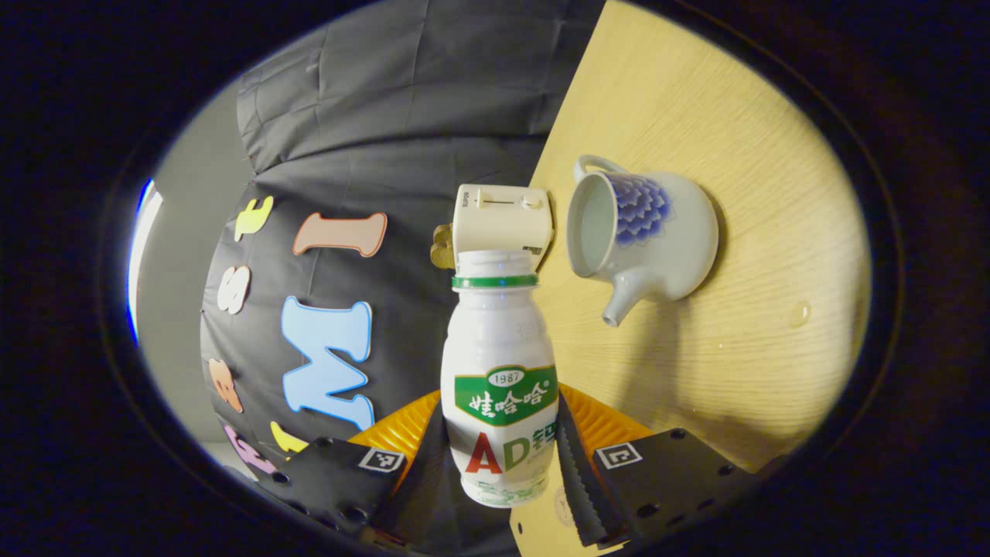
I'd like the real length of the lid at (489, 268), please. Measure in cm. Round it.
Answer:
about 3 cm
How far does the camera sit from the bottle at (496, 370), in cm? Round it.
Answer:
about 9 cm
